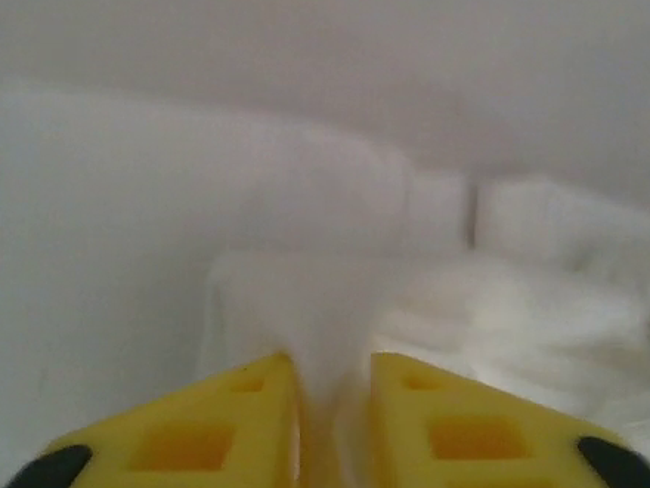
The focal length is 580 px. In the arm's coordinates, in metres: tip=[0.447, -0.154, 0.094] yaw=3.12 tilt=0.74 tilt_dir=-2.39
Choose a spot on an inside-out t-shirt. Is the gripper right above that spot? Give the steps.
Inside-out t-shirt: pixel (545, 300)
Going straight down, the gripper lands at: (186, 310)
Gap right in the picture ≈ 0.103 m
Gap up in the picture ≈ -0.004 m
Picture right, in the arm's axes = (cos(yaw), sin(yaw)) = (cos(3.12), sin(3.12)) = (-1.000, 0.022)
Picture up, in the arm's axes = (-sin(yaw), cos(yaw)) = (-0.022, -1.000)
Move = gap right × picture right + gap up × picture up = 0.103 × (-1.000, 0.022) + (-0.004) × (-0.022, -1.000) = (-0.103, 0.006) m
Goal = tip + move = (0.447, -0.154) + (-0.103, 0.006) = (0.344, -0.148) m
Length of the move = √((-0.103)² + 0.006²) = 0.103 m
Lined up (within 0.02 m)? 0.103 ≥ 0.02, so no
